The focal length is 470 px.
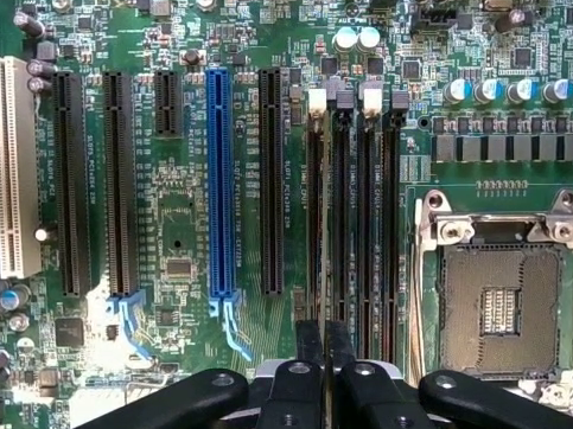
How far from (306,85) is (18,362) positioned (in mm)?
168

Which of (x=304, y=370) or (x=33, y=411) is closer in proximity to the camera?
(x=304, y=370)

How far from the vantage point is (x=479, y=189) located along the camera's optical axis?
192 mm

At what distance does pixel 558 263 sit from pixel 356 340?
9.0cm

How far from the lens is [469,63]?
0.615 ft

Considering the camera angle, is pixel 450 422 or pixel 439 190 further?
pixel 439 190

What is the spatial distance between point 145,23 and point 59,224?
0.087 meters

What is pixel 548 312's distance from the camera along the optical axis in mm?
197

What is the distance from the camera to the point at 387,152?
0.615 feet

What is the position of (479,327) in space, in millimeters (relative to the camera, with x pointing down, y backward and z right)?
(48, -197, 81)

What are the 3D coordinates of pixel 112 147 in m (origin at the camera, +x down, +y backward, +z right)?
(-0.026, -0.181, -0.068)

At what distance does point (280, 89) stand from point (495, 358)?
14.3 cm

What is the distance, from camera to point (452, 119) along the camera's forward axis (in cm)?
19.0

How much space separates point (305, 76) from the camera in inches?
7.38

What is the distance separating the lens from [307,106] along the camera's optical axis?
187mm

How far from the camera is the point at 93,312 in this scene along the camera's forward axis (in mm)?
195

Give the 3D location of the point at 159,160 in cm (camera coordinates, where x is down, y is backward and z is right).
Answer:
(-2.2, -19.0, -5.2)

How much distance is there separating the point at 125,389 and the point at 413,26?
0.625 feet

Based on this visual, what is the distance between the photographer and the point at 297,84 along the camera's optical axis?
0.615 feet

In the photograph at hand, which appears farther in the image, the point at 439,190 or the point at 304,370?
the point at 439,190

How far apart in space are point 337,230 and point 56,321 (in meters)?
0.123
